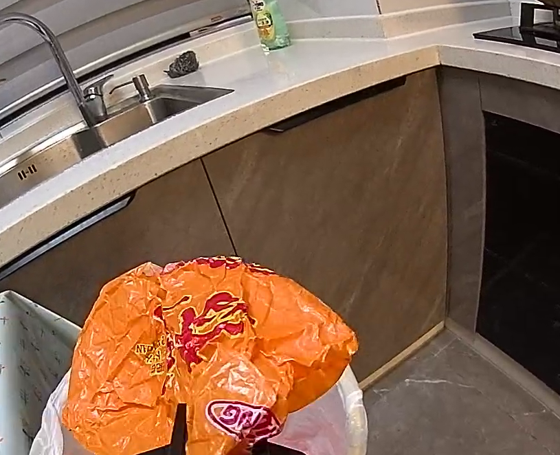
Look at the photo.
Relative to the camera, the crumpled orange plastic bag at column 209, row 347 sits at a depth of 113mm.
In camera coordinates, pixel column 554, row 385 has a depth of 810mm.
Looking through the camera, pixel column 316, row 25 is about 966mm away.
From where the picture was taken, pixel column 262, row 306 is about 124mm away.
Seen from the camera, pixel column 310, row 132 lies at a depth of 654mm.
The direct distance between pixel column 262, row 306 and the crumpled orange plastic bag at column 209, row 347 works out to 20mm.
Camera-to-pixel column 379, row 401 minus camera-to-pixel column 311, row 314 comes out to 867mm.
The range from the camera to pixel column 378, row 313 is 918mm.
